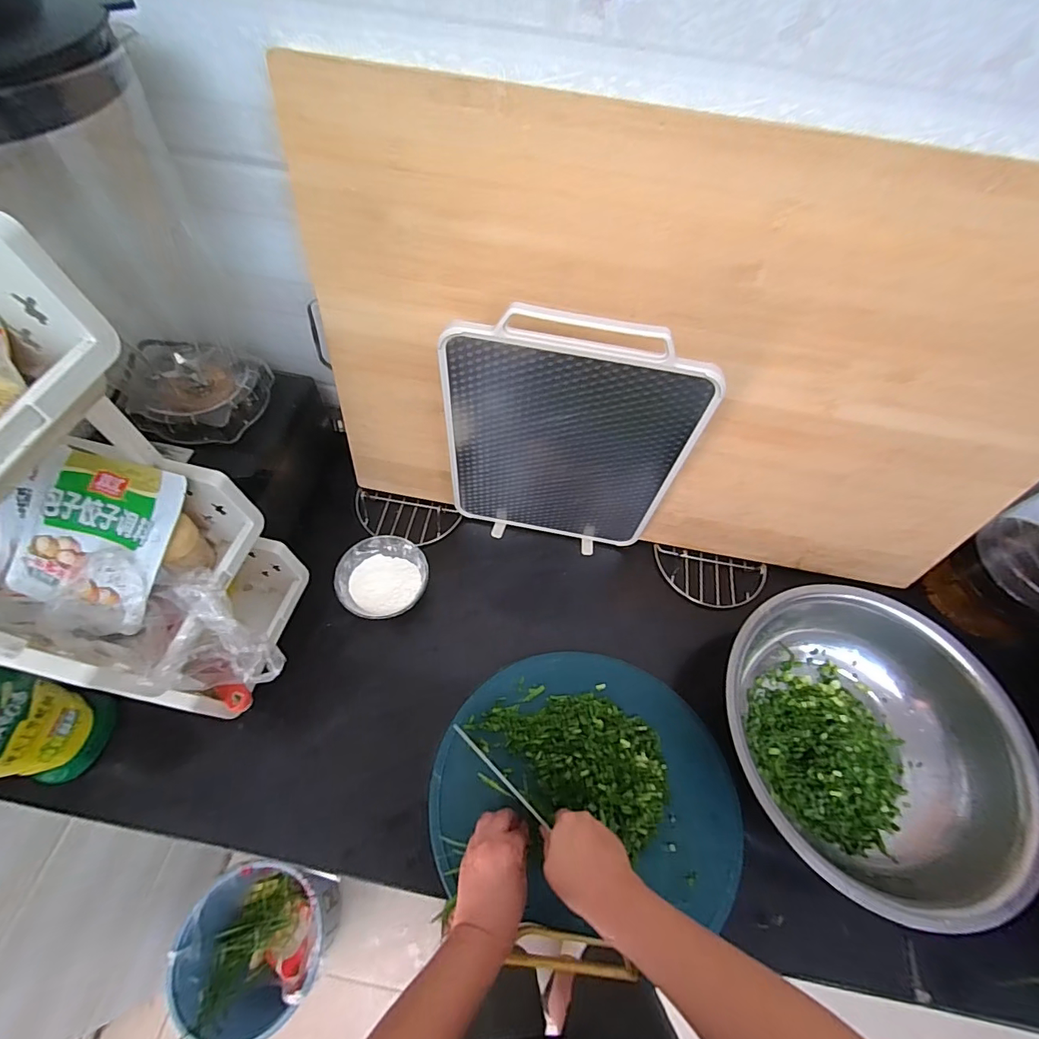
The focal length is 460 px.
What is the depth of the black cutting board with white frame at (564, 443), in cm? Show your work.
Edges: (442, 393), (725, 393)
True size ≈ 35.4 cm
Size in pixels = 725 - 442 = 283 px
Depth = focal length × true size / size in pixels = 460 × 35.4 / 283 = 57.5 cm
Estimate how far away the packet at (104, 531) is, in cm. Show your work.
Edges: (115, 457), (61, 629)
True size ≈ 16.5 cm
Size in pixels = √((115 - 61)² + (629 - 457)²) = 180 px
Depth = focal length × true size / size in pixels = 460 × 16.5 / 180 = 42.2 cm
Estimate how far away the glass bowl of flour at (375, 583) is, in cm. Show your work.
Edges: (333, 577), (428, 577)
True size ≈ 13.5 cm
Size in pixels = 428 - 333 = 95 px
Depth = focal length × true size / size in pixels = 460 × 13.5 / 95 = 65.4 cm
